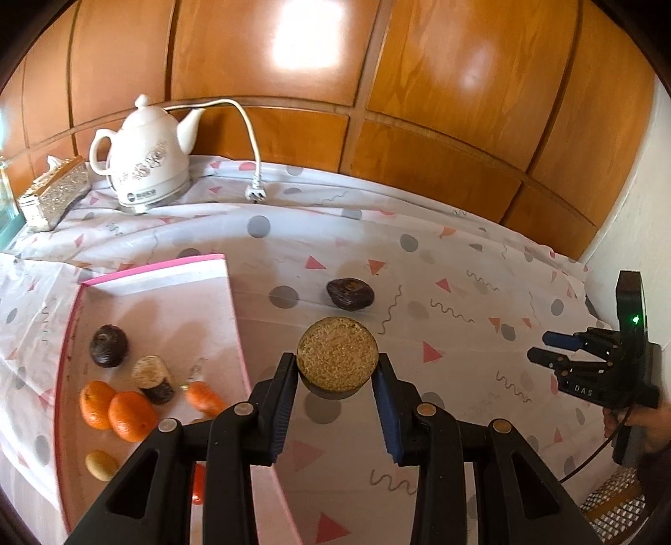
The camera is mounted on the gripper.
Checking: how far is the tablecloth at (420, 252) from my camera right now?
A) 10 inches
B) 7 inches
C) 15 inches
C
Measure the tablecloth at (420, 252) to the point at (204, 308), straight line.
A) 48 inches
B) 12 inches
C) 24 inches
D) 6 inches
B
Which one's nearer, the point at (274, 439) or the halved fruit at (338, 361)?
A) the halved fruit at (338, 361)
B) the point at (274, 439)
B
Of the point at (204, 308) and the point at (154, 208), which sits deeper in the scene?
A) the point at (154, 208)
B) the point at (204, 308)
A
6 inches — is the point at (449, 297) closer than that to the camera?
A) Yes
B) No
B
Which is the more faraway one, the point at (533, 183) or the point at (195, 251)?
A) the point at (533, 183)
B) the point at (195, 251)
A
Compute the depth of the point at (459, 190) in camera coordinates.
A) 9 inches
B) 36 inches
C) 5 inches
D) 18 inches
D
